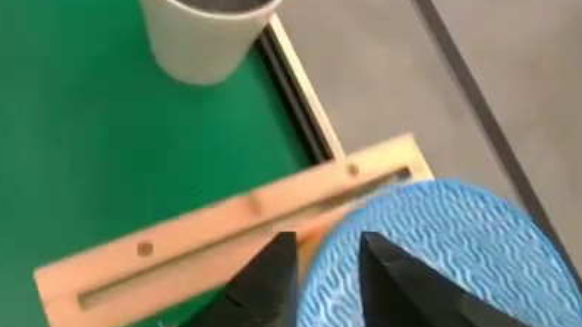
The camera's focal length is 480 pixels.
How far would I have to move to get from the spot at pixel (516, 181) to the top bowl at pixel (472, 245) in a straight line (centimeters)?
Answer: 166.1
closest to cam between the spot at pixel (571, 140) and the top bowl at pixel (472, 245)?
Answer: top bowl at pixel (472, 245)
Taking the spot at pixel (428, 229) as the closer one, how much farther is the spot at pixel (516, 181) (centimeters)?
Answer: 149.5
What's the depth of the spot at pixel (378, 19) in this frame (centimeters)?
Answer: 179.2
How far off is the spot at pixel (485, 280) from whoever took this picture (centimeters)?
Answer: 18.0
